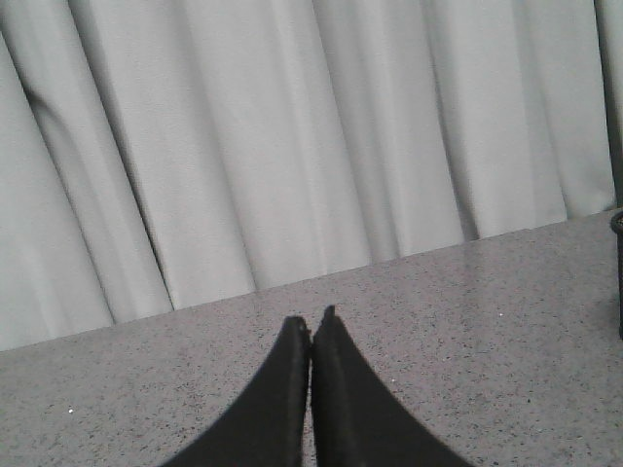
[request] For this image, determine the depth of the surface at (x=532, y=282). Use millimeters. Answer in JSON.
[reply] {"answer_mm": 509}
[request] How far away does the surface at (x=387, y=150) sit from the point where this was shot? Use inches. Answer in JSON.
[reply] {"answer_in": 24.0}
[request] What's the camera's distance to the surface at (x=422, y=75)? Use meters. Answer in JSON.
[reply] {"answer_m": 0.600}
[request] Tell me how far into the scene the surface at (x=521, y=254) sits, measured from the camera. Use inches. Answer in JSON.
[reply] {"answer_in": 22.9}
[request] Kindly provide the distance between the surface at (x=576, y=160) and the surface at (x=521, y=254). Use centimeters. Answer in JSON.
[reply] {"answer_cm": 21.4}
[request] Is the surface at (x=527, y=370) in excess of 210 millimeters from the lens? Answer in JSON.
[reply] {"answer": true}
